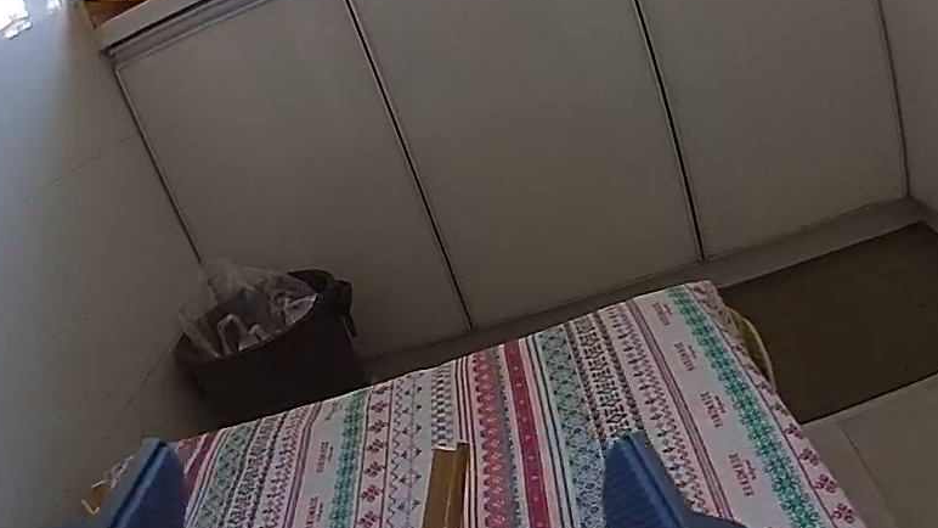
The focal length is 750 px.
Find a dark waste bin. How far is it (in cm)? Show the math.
Position in the image: (306, 365)
Opposite edges: (182, 371), (351, 321)
Size in the image = √((351 − 182)² + (371 − 321)²) = 176 px
True size ≈ 25.4 cm
Depth = focal length × true size ÷ size in the image = 750 × 25.4 ÷ 176 = 108.2 cm
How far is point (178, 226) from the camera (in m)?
1.201
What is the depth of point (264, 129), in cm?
113.4
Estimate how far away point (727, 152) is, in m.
1.073
